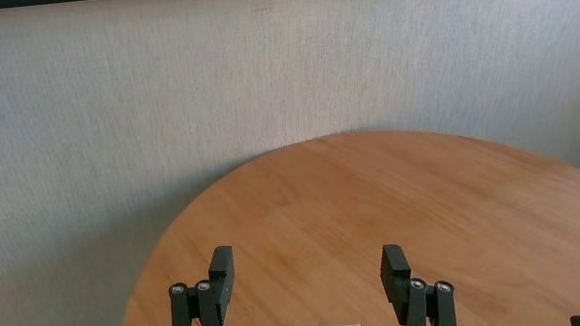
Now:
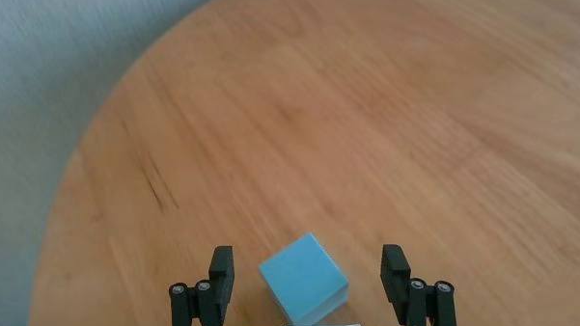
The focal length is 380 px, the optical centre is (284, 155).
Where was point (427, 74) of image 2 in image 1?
[375, 229]
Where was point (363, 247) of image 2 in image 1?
out of view
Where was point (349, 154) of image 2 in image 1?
[332, 287]
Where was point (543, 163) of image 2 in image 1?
[456, 283]
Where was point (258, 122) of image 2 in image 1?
[265, 268]
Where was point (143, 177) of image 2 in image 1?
hidden
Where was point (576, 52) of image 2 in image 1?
[465, 210]
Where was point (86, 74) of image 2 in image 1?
[109, 237]
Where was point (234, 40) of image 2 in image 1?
[240, 210]
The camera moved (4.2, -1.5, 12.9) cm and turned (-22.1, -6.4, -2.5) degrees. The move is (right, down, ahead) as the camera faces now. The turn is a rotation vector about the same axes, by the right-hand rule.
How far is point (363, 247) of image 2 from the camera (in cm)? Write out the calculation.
Match in image 1: out of view, so can't triangulate
Depth by eye: about 20.8 cm
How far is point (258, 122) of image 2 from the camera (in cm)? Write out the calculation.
Match in image 1: (265, 268)
Lens distortion: small
Without the rotation = (265, 268) rotated by (22.1, 6.4, 2.5) degrees = (306, 118)
Shift in x = 306 - 258 = 48 px
Pixels from centre = 306 - 284 = 22 px
Depth = (focal length * move right - pixels from centre * move ahead) / shift = (380 * 4.2 - 22 * 12.9) / 48 = (1596 - 283.8) / 48 = 1312.2 / 48 = 27.3 cm
